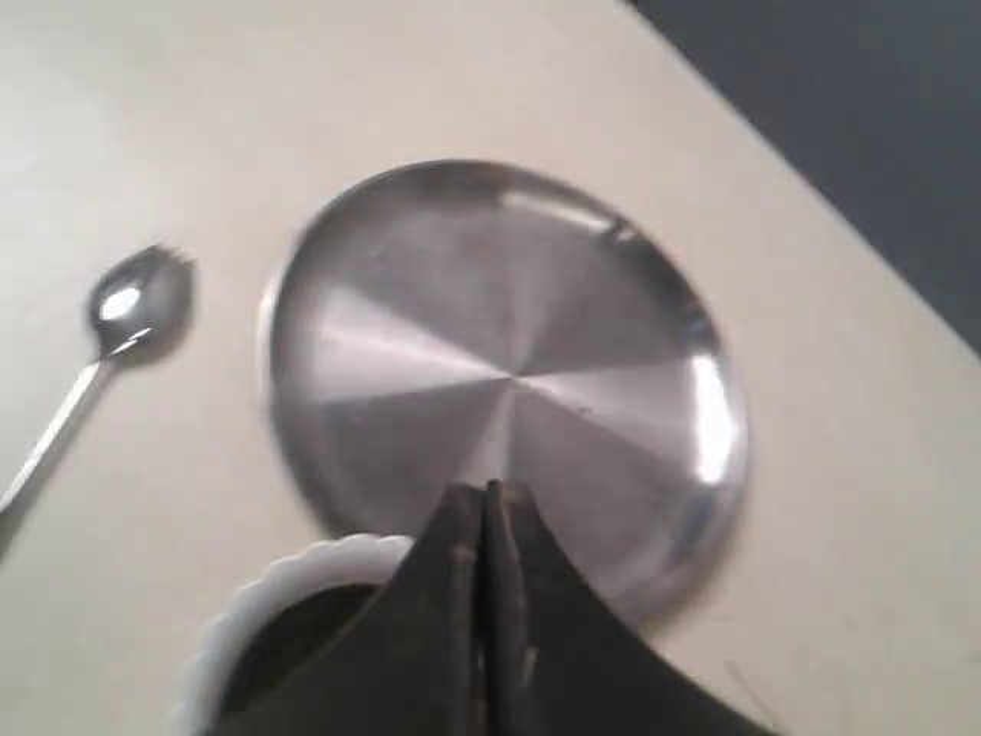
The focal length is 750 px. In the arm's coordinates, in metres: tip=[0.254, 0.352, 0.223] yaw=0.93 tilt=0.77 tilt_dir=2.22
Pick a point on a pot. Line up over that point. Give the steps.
Pot: at (293, 591)
Where the gripper would land: (349, 592)
Gap right in the image: about -0.020 m
Gap up in the image: about 0.000 m
Image right, in the arm's axes = (cos(yaw), sin(yaw)) = (cos(0.93), sin(0.93)) = (0.598, 0.802)
Image up, in the arm's axes = (-sin(yaw), cos(yaw)) = (-0.802, 0.598)
Move = gap right * image right + gap up * image up = -0.020 * (0.598, 0.802) + 0.000 * (-0.802, 0.598) = (-0.012, -0.016) m
Goal = tip + move = (0.254, 0.352) + (-0.012, -0.016) = (0.242, 0.336) m
Length of the move = sqrt((-0.012)^2 + (-0.016)^2) = 0.02000 m
Lined up before the move (within 0.02 m)? 0.02000 >= 0.02, so no
